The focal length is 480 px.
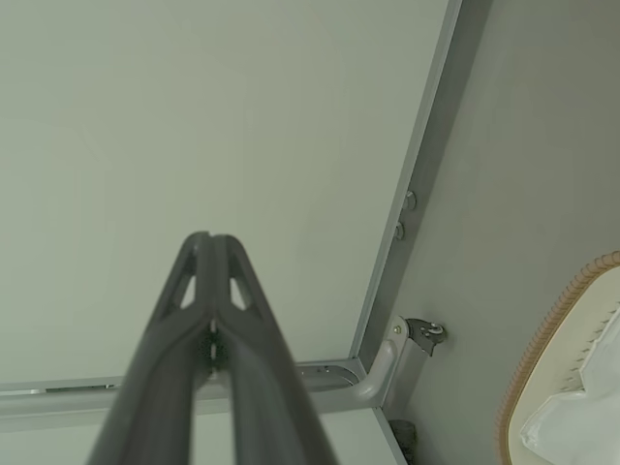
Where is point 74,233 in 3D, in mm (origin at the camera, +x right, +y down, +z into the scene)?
(-378, 5, 712)

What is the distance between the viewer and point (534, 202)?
68.4 centimetres

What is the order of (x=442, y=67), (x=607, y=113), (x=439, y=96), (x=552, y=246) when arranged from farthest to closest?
(x=439, y=96) → (x=442, y=67) → (x=552, y=246) → (x=607, y=113)

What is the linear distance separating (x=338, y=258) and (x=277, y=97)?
0.335 m

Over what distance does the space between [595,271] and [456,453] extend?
1.831 feet

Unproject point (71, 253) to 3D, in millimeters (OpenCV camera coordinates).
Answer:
(-391, 37, 729)

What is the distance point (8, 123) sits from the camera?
0.587 metres

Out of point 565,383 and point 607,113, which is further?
point 607,113

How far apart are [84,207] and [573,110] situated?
2.171 feet

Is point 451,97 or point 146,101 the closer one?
point 146,101

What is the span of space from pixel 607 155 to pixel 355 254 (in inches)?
16.48

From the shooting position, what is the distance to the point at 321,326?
0.997m

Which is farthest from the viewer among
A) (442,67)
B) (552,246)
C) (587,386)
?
(442,67)

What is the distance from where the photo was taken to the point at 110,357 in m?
0.878

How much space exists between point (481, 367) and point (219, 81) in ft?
1.900

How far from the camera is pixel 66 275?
74.8 centimetres

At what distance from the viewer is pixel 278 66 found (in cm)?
66.8

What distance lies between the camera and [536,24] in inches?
25.95

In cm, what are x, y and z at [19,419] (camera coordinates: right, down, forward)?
(-49.6, 33.1, 74.9)

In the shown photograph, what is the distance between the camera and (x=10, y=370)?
835 millimetres

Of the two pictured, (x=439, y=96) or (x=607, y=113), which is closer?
(x=607, y=113)

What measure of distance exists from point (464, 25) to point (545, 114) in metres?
0.210

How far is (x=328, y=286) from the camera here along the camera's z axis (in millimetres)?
939
